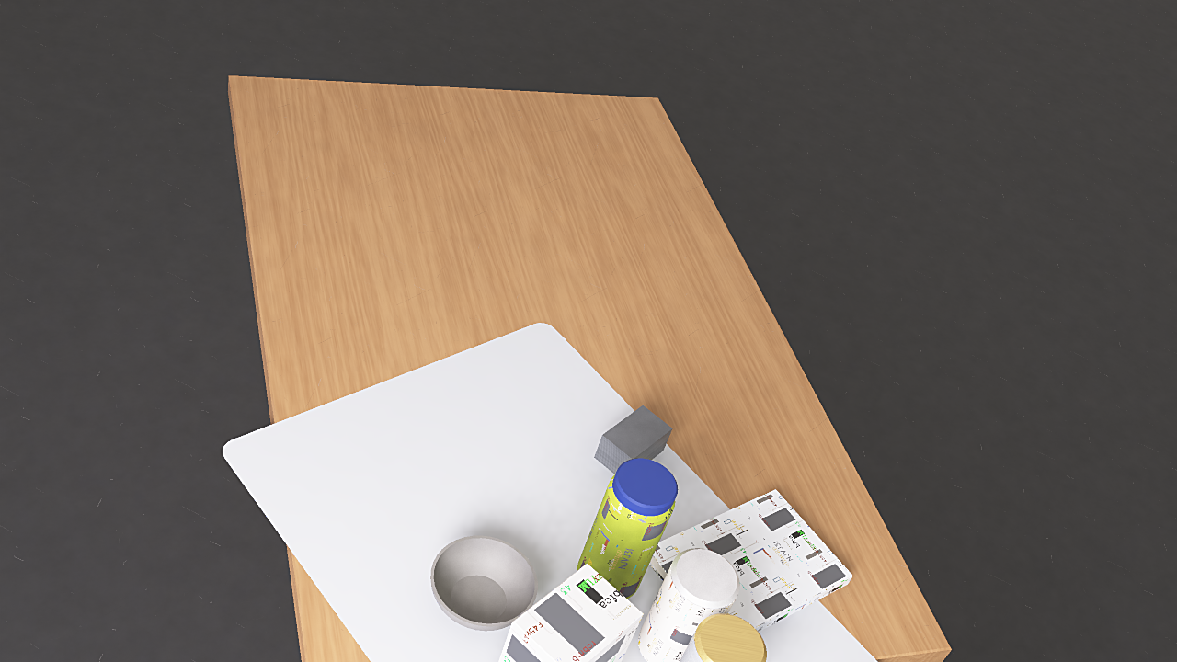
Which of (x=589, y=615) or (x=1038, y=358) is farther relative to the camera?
(x=1038, y=358)

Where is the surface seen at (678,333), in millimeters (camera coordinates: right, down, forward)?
(113, 3, 1559)

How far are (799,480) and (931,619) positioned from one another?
0.689ft

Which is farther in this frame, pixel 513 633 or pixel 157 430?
pixel 157 430

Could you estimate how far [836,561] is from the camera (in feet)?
4.34

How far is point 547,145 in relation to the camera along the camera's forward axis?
1793 mm

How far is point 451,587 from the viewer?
47.06 inches

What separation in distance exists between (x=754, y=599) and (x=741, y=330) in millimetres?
431

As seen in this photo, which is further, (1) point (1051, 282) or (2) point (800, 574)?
(1) point (1051, 282)

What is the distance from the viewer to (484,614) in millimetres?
1184

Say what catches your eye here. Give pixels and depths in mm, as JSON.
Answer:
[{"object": "jar", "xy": [630, 523], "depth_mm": 1148}, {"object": "bowl", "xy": [483, 582], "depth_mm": 1210}]

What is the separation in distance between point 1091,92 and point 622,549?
3.94 meters

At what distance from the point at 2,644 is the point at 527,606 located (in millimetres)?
1249

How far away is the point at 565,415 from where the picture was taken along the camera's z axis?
140.7cm

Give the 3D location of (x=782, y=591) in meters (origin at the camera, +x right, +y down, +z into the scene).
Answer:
(0.199, 0.268, 1.276)

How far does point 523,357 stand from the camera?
4.790 feet

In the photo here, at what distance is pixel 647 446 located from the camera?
134.9 cm

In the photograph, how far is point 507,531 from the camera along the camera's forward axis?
1.27 meters
